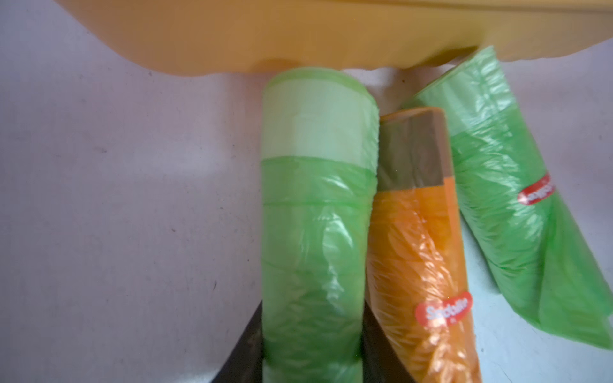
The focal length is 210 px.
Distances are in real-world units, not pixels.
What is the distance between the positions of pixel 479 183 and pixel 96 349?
0.643 ft

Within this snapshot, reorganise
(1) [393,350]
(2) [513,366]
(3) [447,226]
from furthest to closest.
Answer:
1. (2) [513,366]
2. (3) [447,226]
3. (1) [393,350]

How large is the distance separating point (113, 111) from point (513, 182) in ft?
0.642

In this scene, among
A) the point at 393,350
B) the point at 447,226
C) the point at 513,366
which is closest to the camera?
the point at 393,350

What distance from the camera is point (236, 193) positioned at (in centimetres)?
10.8

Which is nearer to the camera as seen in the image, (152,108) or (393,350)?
(393,350)

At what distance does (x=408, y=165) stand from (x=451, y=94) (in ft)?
0.159

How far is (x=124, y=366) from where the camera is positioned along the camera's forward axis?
0.305 ft

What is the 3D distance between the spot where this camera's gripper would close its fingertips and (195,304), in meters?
0.053

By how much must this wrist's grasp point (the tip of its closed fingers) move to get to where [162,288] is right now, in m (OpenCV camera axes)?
(-0.066, -0.007, 0.003)

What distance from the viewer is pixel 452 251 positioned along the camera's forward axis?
0.091 meters

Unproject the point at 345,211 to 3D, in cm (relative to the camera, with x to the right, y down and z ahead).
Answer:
(1.2, 0.7, 6.8)

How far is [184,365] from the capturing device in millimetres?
99

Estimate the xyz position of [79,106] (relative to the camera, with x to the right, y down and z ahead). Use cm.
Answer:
(-10.0, -3.4, 9.4)

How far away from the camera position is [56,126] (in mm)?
92

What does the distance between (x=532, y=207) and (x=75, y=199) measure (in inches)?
8.47

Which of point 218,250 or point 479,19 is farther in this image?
point 218,250

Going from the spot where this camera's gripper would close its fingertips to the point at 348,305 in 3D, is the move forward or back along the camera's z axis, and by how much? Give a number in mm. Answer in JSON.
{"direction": "back", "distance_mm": 28}

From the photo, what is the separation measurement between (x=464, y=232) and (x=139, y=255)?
187 mm

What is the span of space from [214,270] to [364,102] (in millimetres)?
96

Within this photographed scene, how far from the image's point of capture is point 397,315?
0.087 m

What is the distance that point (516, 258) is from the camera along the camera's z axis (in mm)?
119

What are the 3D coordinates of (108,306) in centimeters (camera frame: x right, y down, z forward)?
(-8.6, 4.8, 9.3)

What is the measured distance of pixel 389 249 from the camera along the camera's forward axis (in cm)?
8.8

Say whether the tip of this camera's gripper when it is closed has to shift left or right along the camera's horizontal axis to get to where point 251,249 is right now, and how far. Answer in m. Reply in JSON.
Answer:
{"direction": "left", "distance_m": 0.028}

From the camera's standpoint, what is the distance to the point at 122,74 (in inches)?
3.89

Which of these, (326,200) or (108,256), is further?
(108,256)
